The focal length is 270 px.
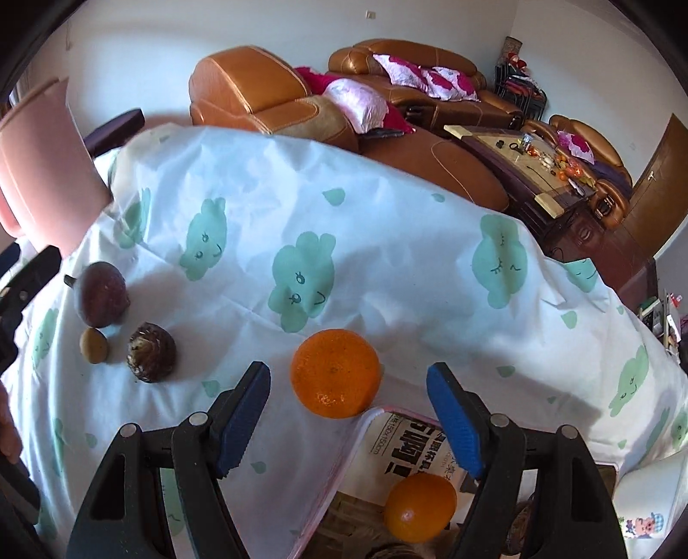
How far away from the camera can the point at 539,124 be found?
194.0cm

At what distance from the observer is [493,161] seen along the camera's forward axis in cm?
103.2

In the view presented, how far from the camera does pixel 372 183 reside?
150mm

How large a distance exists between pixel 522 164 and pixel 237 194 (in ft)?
4.972

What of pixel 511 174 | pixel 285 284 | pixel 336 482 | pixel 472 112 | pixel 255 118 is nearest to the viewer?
pixel 336 482

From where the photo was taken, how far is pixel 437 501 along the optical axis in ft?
0.296

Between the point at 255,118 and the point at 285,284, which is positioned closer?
the point at 285,284

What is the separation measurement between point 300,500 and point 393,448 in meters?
0.060

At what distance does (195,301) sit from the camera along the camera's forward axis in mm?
168

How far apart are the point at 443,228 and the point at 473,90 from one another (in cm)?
302.3

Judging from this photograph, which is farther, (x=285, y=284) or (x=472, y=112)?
(x=472, y=112)

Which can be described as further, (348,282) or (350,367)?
(348,282)

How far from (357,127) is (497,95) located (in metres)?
2.837

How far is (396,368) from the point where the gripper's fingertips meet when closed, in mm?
42

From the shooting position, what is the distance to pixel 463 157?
41.97 inches

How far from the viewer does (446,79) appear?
1734 mm

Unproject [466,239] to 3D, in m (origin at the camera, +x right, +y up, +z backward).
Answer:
(0.069, 0.033, -0.139)

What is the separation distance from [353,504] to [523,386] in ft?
0.437

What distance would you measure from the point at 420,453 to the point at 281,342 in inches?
4.16

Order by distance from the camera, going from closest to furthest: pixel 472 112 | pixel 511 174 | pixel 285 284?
1. pixel 285 284
2. pixel 511 174
3. pixel 472 112

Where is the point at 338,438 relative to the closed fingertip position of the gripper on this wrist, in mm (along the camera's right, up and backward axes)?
(-6, -44, -4)

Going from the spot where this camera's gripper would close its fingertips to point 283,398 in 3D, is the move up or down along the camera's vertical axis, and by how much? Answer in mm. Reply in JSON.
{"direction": "down", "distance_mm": 22}

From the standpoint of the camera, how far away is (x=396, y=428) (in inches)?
4.98

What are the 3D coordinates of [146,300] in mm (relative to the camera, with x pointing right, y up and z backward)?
(-156, -4, -163)

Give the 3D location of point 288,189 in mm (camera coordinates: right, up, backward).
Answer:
(-38, 69, -159)

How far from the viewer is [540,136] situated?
1.958 meters

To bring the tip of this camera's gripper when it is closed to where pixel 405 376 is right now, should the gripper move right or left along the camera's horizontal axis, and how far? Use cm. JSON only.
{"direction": "right", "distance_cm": 3.5}
